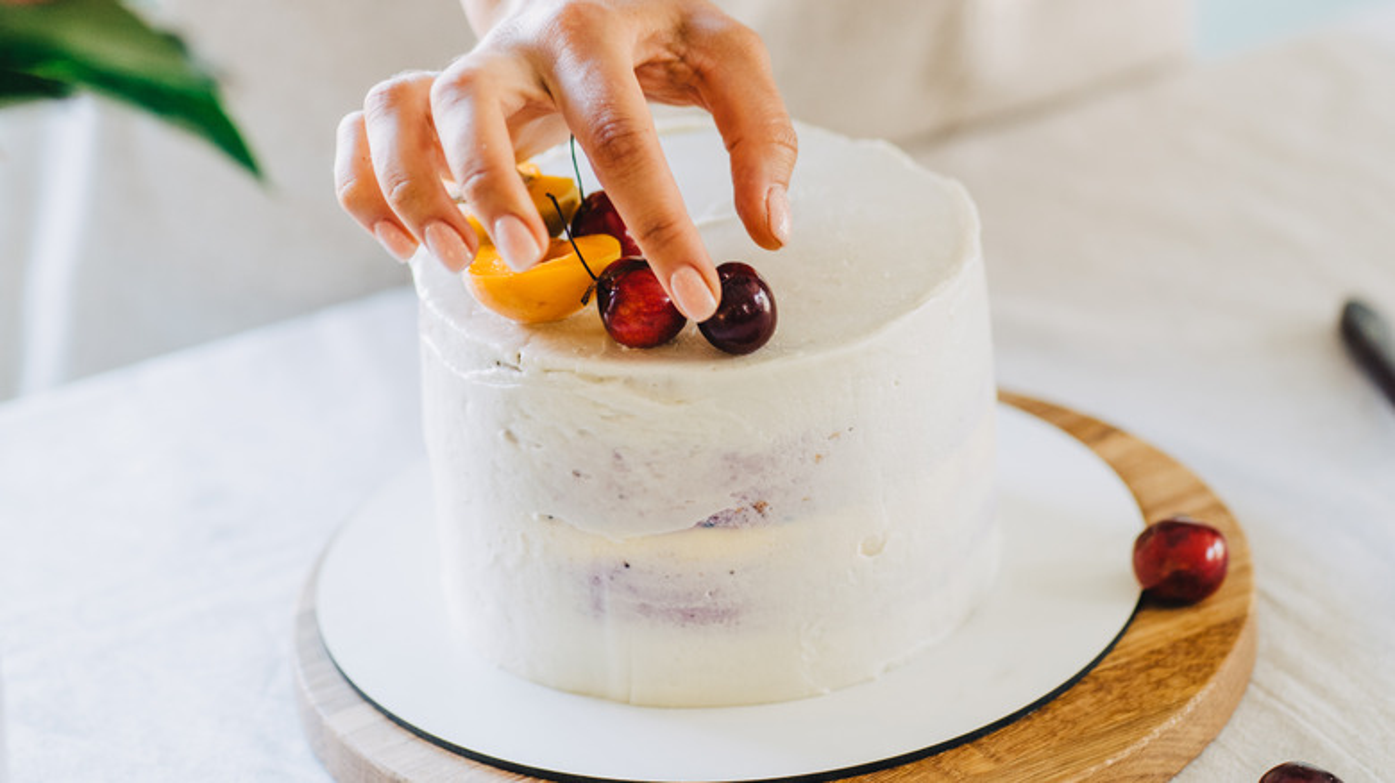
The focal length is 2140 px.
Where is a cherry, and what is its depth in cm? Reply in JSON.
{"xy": [1179, 560], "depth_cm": 57.6}
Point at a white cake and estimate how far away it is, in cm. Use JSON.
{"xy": [730, 454], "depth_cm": 53.2}
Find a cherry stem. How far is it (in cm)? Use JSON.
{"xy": [569, 236], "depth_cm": 55.4}
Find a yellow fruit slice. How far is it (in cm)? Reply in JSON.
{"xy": [541, 279], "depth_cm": 53.8}
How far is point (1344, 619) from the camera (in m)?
0.599
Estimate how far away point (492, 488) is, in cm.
55.8
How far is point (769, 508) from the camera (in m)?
0.539
